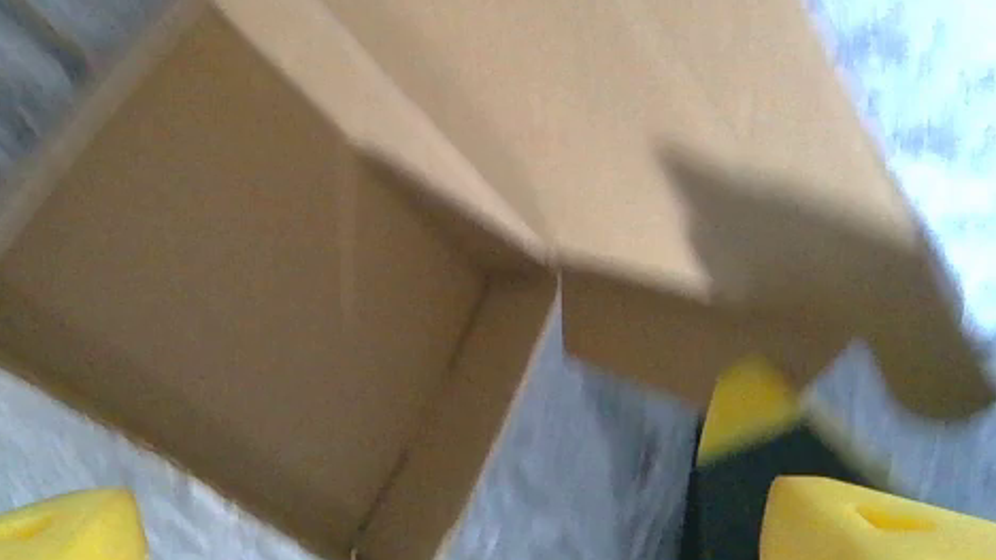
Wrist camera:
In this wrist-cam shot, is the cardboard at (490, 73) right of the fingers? Yep.
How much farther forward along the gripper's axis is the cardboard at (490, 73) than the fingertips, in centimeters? Roughly 17.4 centimeters ahead of the tips.
